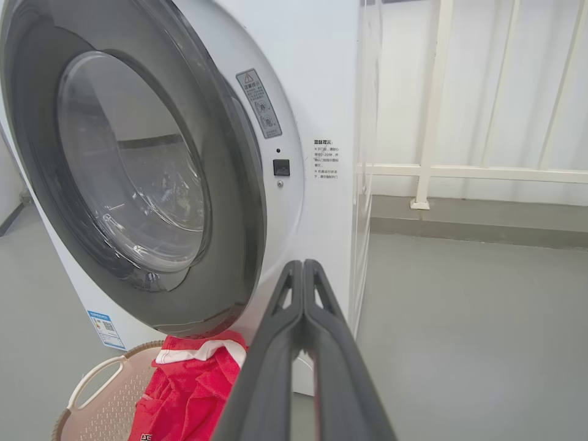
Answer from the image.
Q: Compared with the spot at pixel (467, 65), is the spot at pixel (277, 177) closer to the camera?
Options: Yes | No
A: Yes
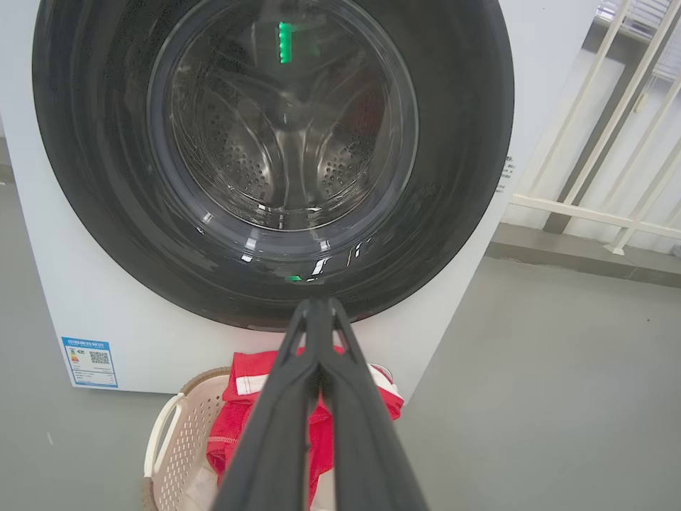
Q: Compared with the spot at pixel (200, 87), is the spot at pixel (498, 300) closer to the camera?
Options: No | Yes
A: No
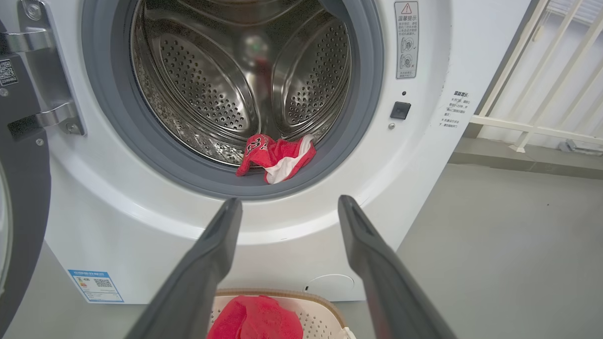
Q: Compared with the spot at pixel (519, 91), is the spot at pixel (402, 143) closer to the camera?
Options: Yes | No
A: Yes
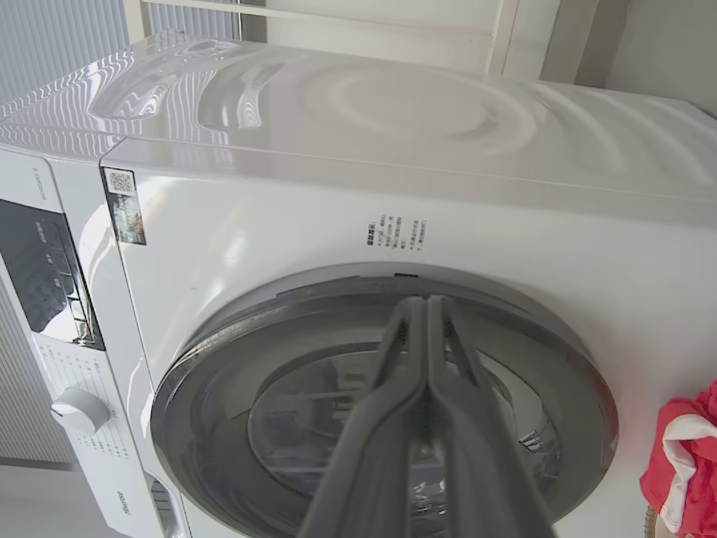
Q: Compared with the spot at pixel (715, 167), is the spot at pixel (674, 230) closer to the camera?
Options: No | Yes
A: Yes
